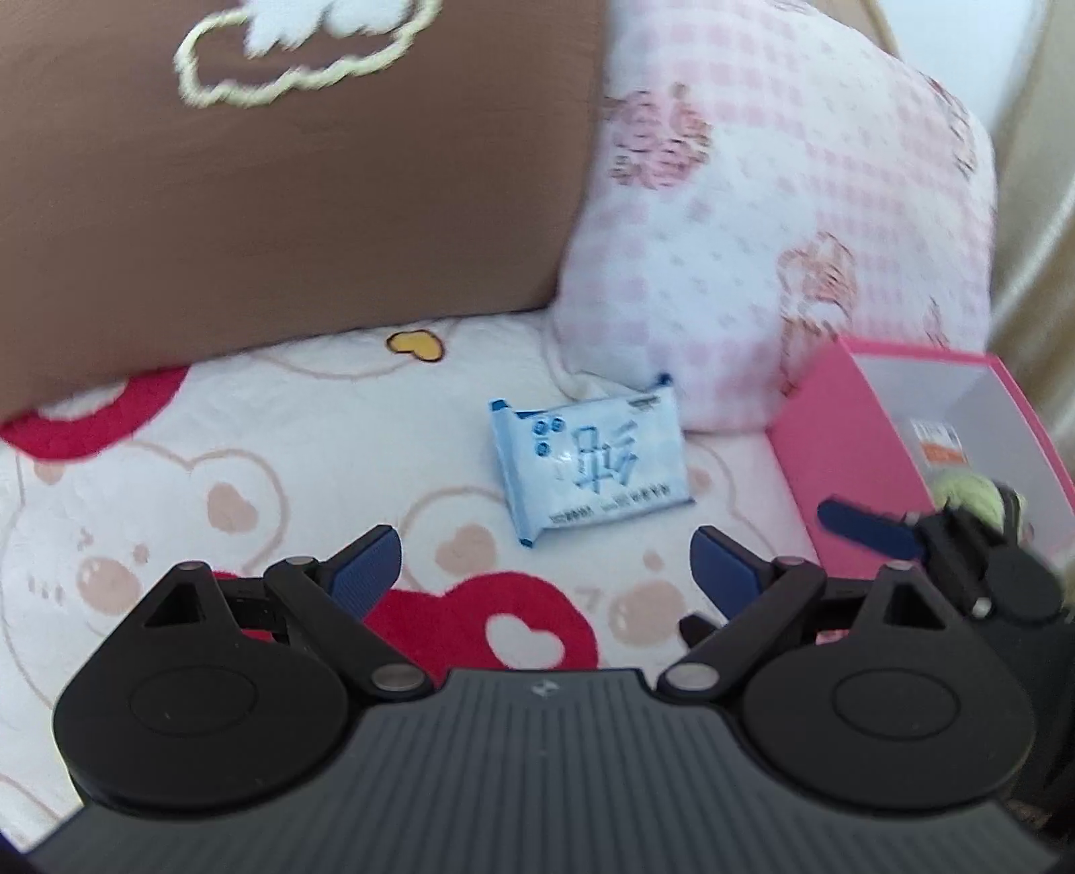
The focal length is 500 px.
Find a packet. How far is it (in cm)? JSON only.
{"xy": [606, 459], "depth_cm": 28.8}
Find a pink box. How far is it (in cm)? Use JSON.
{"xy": [838, 438], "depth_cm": 28.9}
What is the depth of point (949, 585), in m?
0.14
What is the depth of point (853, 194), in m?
0.33
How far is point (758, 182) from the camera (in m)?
0.30
